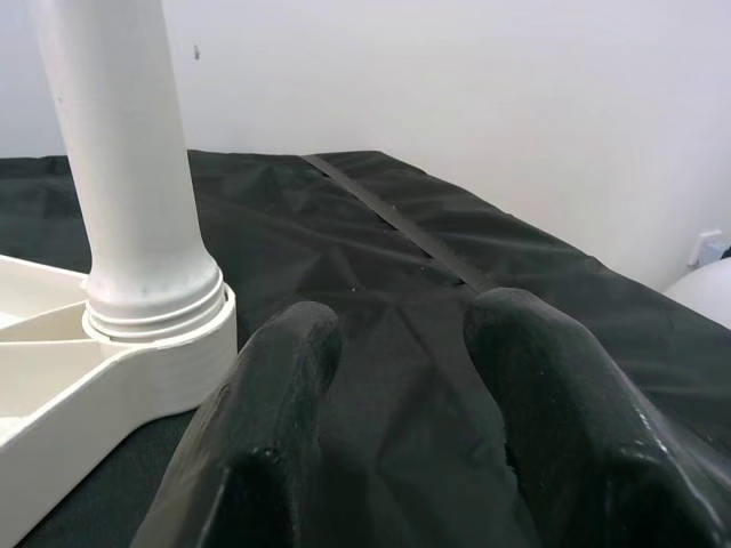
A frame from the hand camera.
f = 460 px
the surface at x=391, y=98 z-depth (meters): 0.54
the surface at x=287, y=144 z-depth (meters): 0.51
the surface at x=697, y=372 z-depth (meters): 0.21
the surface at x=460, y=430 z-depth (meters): 0.17
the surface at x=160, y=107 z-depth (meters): 0.14
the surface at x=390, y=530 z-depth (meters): 0.14
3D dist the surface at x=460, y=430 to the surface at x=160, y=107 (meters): 0.15
